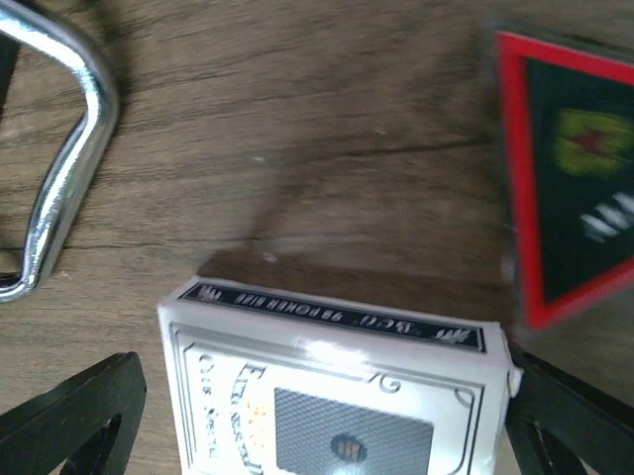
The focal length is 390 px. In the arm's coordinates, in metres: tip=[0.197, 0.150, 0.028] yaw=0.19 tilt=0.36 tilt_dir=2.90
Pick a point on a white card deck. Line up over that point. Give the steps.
White card deck: pixel (337, 396)
Where the gripper would land: (321, 376)
Error right in the image ≈ 0.006 m
Error up in the image ≈ -0.002 m
Image right, in the arm's axes = (cos(yaw), sin(yaw)) = (cos(0.19), sin(0.19)) = (0.982, 0.189)
Image up, in the arm's axes = (-sin(yaw), cos(yaw)) = (-0.189, 0.982)
Move = error right × image right + error up × image up = 0.006 × (0.982, 0.189) + (-0.002) × (-0.189, 0.982) = (0.006, -0.001) m
Goal = tip + move = (0.197, 0.150) + (0.006, -0.001) = (0.203, 0.149) m
Length of the move = √(0.006² + (-0.001)²) = 0.006 m
Already lined up (within 0.02 m)? 0.006 < 0.02, so yes
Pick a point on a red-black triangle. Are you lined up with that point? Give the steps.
Red-black triangle: pixel (575, 198)
Where the gripper would land: (321, 376)
Error right in the image ≈ 0.049 m
Error up in the image ≈ 0.047 m
Image right, in the arm's axes = (cos(yaw), sin(yaw)) = (cos(0.19), sin(0.19)) = (0.982, 0.189)
Image up, in the arm's axes = (-sin(yaw), cos(yaw)) = (-0.189, 0.982)
Move = error right × image right + error up × image up = 0.049 × (0.982, 0.189) + 0.047 × (-0.189, 0.982) = (0.039, 0.055) m
Goal = tip + move = (0.197, 0.150) + (0.039, 0.055) = (0.236, 0.205) m
Length of the move = √(0.039² + 0.055²) = 0.067 m
Lined up (within 0.02 m)? 0.067 ≥ 0.02, so no
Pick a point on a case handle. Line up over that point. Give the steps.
Case handle: pixel (77, 161)
Where the gripper would land: (321, 376)
Error right in the image ≈ -0.076 m
Error up in the image ≈ 0.050 m
Image right, in the arm's axes = (cos(yaw), sin(yaw)) = (cos(0.19), sin(0.19)) = (0.982, 0.189)
Image up, in the arm's axes = (-sin(yaw), cos(yaw)) = (-0.189, 0.982)
Move = error right × image right + error up × image up = -0.076 × (0.982, 0.189) + 0.050 × (-0.189, 0.982) = (-0.084, 0.035) m
Goal = tip + move = (0.197, 0.150) + (-0.084, 0.035) = (0.113, 0.185) m
Length of the move = √((-0.084)² + 0.035²) = 0.091 m
Already lined up (within 0.02 m)? 0.091 ≥ 0.02, so no
